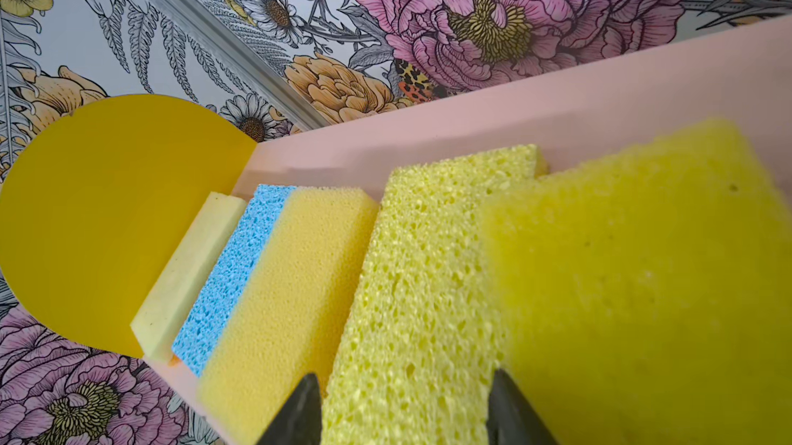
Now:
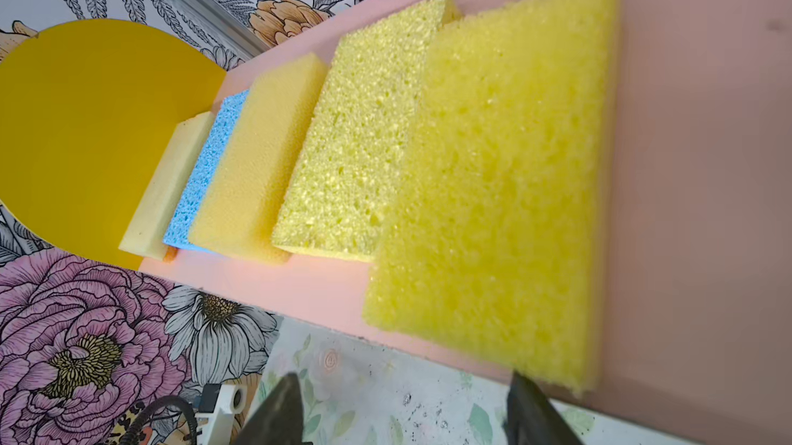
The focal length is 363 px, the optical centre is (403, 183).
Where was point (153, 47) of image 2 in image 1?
[186, 121]
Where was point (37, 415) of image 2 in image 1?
out of view
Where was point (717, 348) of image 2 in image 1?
out of view
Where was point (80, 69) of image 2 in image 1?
[109, 146]
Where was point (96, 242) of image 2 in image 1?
[102, 329]
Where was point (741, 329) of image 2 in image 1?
out of view
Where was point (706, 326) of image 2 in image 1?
out of view
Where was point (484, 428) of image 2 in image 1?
out of view
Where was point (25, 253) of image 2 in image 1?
hidden
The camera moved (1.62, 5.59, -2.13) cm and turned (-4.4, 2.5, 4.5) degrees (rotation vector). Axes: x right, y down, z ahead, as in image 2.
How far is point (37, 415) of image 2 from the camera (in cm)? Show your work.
Same point in image 1: out of view, so can't triangulate
Depth ≈ 55.2 cm
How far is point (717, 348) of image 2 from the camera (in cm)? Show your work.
Same point in image 1: out of view, so can't triangulate
Depth ≈ 8.1 cm
